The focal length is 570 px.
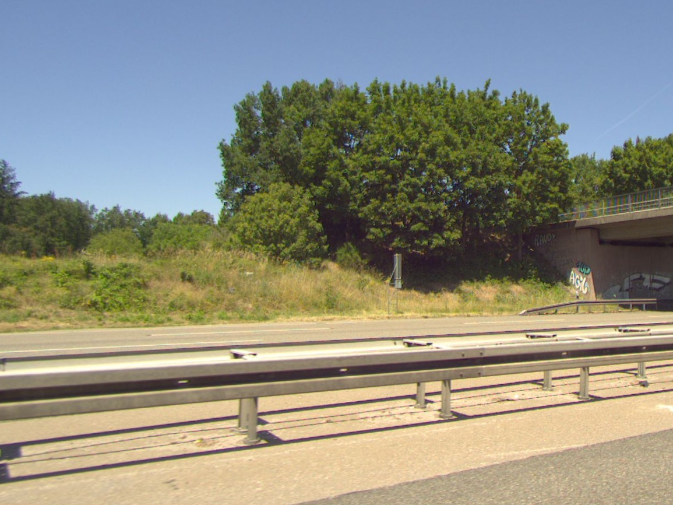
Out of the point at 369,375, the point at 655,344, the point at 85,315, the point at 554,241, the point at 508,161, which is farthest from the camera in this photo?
the point at 554,241

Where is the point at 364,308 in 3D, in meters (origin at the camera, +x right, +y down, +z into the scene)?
(1.42, 2.66, 28.32)

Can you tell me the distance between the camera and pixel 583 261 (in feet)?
136

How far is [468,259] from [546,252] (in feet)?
28.1

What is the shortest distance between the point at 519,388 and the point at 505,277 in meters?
35.1

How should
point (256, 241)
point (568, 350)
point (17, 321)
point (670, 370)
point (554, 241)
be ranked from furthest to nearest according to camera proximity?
point (554, 241), point (256, 241), point (17, 321), point (670, 370), point (568, 350)

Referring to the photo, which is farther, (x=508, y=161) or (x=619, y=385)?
(x=508, y=161)

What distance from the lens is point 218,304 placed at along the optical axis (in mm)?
26768

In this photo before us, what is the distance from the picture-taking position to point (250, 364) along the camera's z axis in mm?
4709

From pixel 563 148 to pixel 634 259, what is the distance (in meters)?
11.1

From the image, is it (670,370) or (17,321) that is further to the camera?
(17,321)

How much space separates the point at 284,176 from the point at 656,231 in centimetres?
3100

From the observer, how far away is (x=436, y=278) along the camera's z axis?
38519 millimetres

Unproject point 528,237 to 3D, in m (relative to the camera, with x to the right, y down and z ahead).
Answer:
(16.65, -1.31, 48.13)

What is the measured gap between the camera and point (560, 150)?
4231cm

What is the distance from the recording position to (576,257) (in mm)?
42236

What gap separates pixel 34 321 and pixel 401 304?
19.6m

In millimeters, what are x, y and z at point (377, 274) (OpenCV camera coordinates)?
(2794, 1386, 37921)

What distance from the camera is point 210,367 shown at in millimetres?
4602

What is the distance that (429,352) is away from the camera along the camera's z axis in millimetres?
5326

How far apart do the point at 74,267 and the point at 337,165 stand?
18077mm

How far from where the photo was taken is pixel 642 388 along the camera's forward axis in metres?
6.68

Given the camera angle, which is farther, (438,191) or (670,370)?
(438,191)
